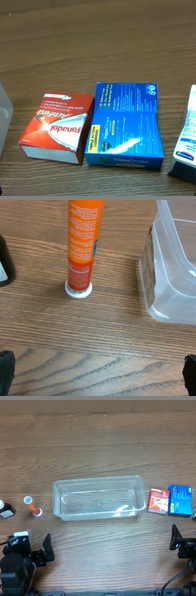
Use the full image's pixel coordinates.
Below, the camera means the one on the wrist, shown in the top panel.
[INFO] camera depth of the blue box near (125, 125): 23 cm
[INFO] the red box near (58, 127) depth: 24 cm
[INFO] the blue box near (125, 125) aperture needed: 7 cm
